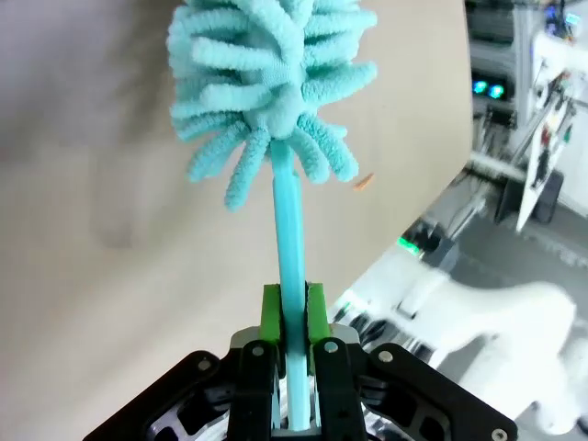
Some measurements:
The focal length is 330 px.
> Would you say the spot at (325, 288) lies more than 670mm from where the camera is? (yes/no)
No
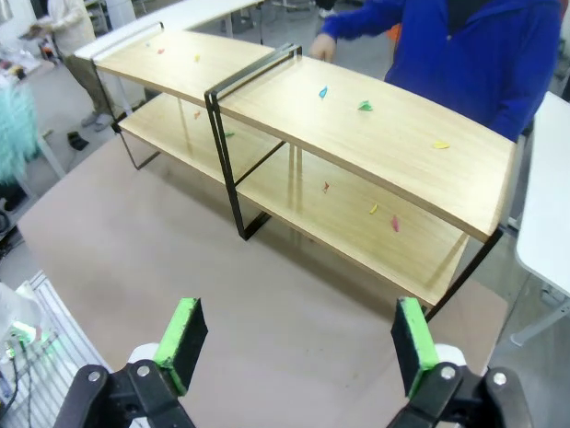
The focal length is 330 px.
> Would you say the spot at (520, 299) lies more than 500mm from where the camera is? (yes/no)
Yes
